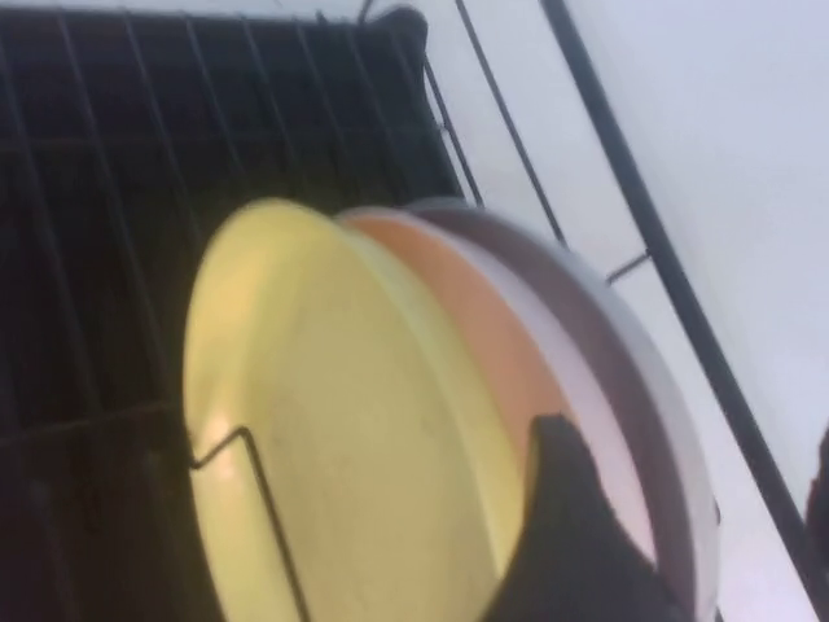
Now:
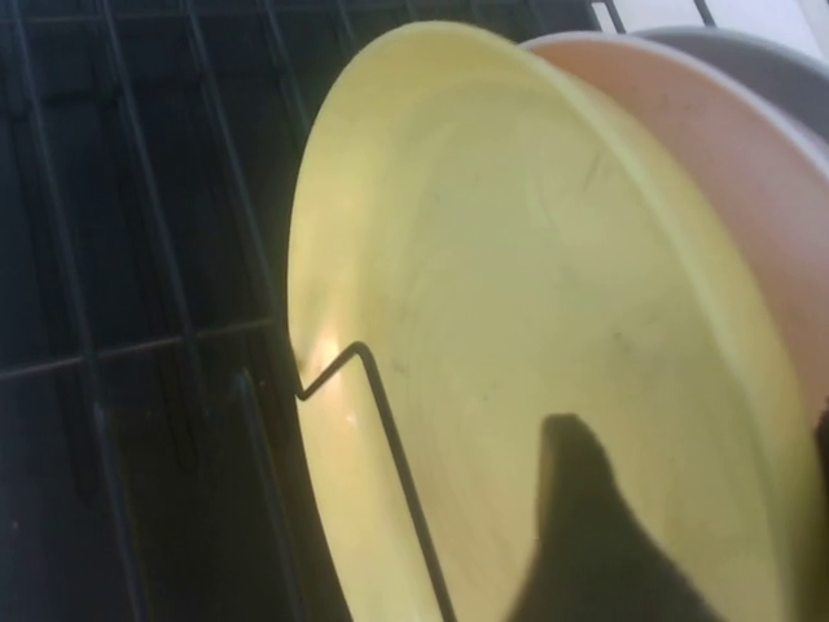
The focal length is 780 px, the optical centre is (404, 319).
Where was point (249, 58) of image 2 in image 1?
[149, 179]
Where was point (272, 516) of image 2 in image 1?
[169, 570]
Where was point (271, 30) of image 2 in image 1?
[168, 154]
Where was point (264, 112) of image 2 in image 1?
[163, 224]
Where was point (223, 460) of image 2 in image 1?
[127, 524]
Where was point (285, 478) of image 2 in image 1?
[180, 537]
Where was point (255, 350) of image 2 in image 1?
[155, 429]
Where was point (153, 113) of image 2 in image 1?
[65, 226]
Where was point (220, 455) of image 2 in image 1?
[124, 520]
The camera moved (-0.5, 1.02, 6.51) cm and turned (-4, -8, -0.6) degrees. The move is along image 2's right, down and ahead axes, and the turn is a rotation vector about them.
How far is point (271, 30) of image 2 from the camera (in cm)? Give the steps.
Same point in image 1: (168, 154)
Lens distortion: small
With the camera's turn undone = (168, 154) rotated by (4, 8, 0.6) degrees = (282, 100)
Disparity in y = 100 − 30 = 70 px
Pixels from centre = 100 − 319 = -219 px
Depth = (focal length × move down − pixels from centre × move ahead) / disparity = (780 × 1.02 − (-219) × 6.51) / 70 = (795.6 − (-1425.69)) / 70 = 2221.29 / 70 = 31.7 cm
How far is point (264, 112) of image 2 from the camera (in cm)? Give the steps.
Same point in image 1: (163, 224)
Lens distortion: small
With the camera's turn undone = (163, 224) rotated by (4, 8, 0.6) degrees = (277, 170)
Disparity in y = 170 − 112 = 58 px
Pixels from centre = 170 − 319 = -149 px
Depth = (focal length × move down − pixels from centre × move ahead) / disparity = (780 × 1.02 − (-149) × 6.51) / 58 = (795.6 − (-969.99)) / 58 = 1765.59 / 58 = 30.4 cm
